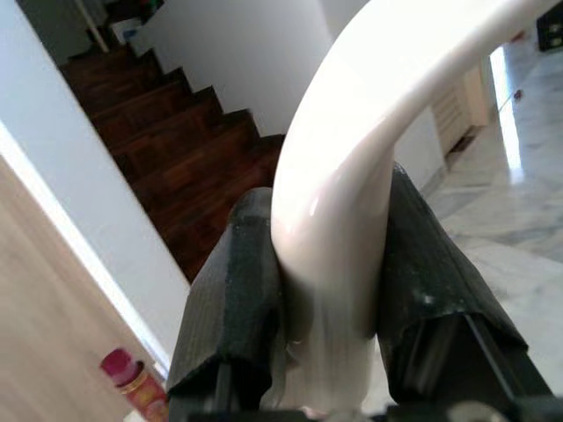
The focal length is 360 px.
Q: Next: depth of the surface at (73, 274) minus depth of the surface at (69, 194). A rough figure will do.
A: 353 millimetres
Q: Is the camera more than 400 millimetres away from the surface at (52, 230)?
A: yes
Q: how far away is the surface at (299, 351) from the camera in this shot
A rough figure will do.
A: 75 millimetres
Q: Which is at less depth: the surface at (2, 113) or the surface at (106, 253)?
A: the surface at (2, 113)
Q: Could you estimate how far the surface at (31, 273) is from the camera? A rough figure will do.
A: 1032 millimetres
